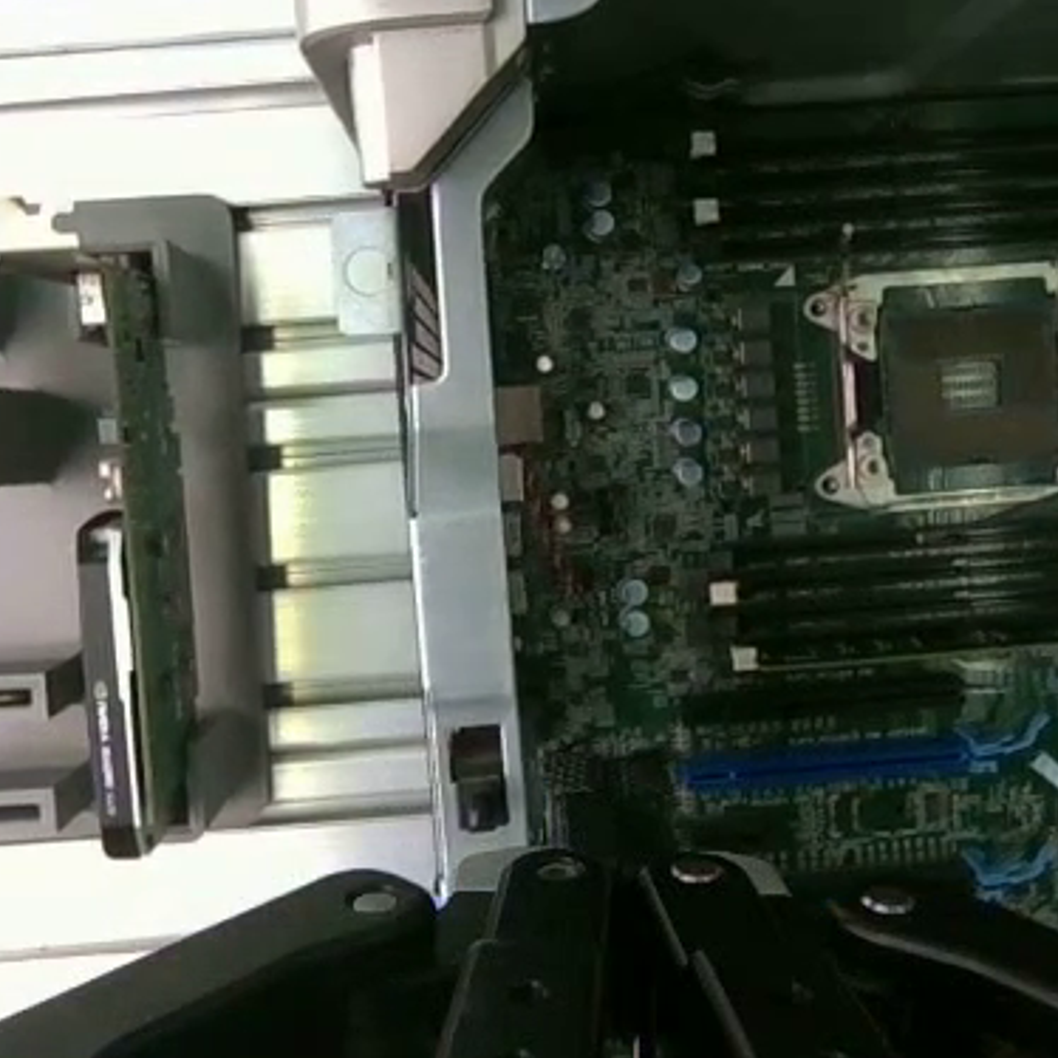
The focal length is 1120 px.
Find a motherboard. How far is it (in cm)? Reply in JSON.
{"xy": [954, 442], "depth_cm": 35.2}
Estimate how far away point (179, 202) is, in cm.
36.2
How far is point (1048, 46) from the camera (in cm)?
30.8
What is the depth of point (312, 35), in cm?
20.5
